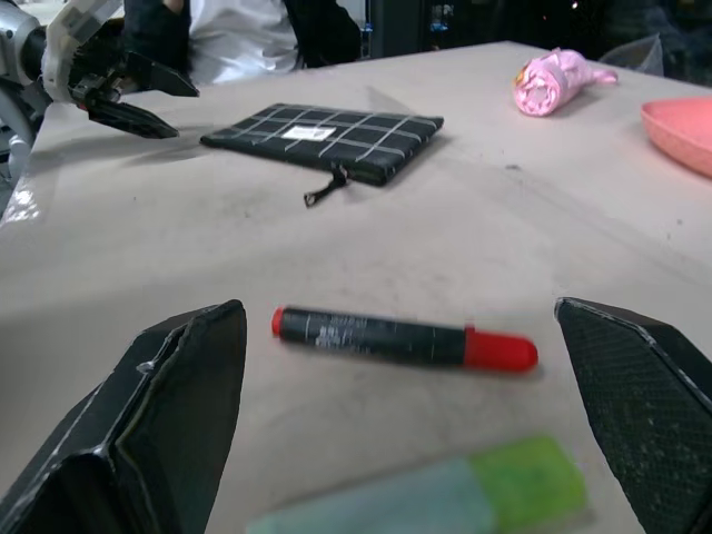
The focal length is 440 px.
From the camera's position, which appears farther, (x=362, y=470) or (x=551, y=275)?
(x=551, y=275)

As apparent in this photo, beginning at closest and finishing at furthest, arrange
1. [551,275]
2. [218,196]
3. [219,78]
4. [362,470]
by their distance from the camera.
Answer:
[362,470] < [551,275] < [218,196] < [219,78]

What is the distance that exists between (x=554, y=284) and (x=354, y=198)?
0.522 feet

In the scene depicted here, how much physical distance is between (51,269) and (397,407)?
0.244m

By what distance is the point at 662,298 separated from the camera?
23.6cm

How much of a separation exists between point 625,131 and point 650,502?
1.479 ft

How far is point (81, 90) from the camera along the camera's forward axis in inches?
15.79

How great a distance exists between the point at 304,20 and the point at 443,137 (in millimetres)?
755

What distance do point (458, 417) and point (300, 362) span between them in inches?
3.01

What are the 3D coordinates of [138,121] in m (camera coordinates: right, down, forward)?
(-0.210, -0.144, 0.429)

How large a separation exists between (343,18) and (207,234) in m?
0.920

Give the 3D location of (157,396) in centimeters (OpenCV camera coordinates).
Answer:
(-2.7, 1.8, 6.1)

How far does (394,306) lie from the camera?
0.788 feet

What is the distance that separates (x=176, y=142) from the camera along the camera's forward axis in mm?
454

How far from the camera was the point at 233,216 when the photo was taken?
0.329m

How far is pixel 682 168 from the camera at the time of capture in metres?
0.355

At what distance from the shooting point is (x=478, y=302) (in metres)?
0.240

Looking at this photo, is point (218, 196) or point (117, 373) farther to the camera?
point (218, 196)

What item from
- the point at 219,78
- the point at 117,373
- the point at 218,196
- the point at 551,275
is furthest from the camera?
the point at 219,78

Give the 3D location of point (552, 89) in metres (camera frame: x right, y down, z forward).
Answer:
(0.209, -0.184, 0.450)

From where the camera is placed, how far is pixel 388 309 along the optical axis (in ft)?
0.780

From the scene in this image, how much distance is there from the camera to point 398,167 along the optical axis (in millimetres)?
362
